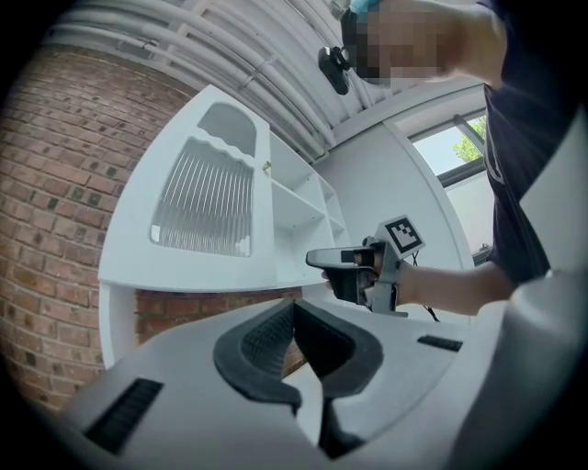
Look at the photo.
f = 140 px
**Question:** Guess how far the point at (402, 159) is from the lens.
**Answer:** 1.010 metres

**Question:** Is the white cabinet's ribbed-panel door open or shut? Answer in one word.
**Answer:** Shut

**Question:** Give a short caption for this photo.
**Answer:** Person with handheld gripper by white cabinet

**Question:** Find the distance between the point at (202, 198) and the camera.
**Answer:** 0.237 metres

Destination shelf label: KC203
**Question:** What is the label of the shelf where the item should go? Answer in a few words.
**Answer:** KC203

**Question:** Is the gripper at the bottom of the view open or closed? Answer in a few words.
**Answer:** Closed, or nearly so

